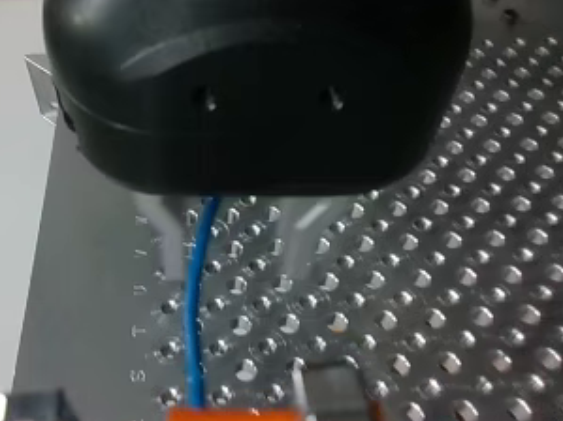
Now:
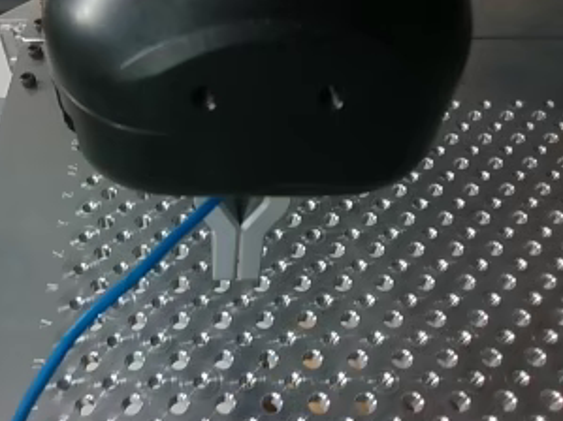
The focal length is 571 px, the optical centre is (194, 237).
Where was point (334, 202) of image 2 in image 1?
hidden
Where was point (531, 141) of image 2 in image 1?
out of view
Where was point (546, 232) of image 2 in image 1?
out of view
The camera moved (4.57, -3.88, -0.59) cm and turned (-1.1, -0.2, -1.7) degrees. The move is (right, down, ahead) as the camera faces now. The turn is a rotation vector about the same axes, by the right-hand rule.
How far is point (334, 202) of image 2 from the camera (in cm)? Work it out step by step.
Same point in image 1: hidden, so can't triangulate
Depth by eye ≈ 31.2 cm
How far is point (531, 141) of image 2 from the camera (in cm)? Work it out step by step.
Same point in image 1: out of view, so can't triangulate
Depth by eye ≈ 33.9 cm
